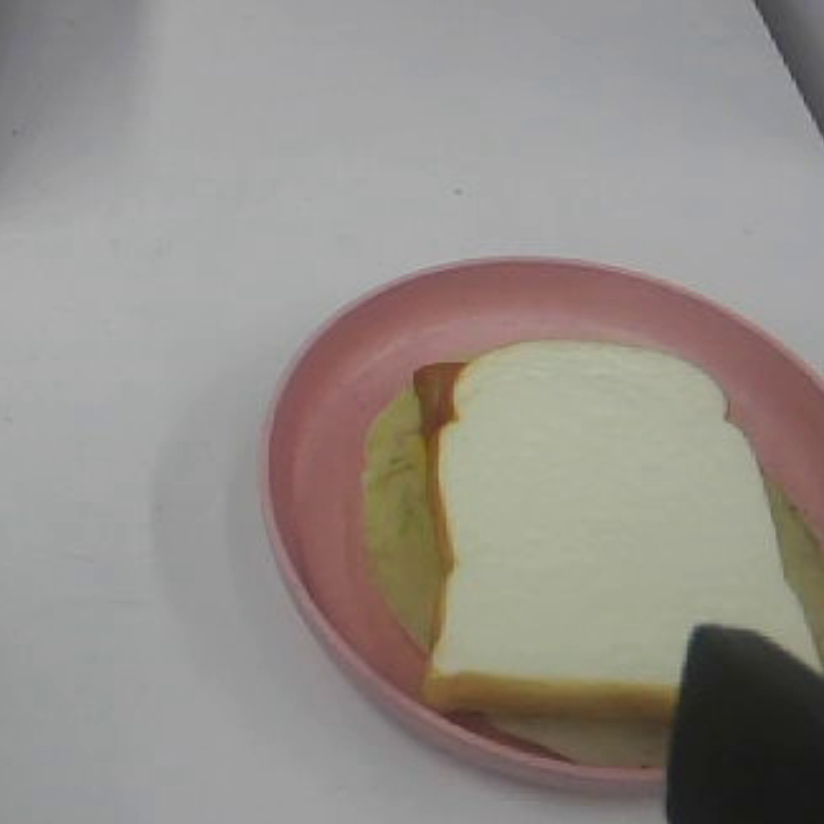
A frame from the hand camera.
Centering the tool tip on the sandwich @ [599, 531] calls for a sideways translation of 89 mm to the right.
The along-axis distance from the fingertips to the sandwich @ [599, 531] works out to 232 mm.
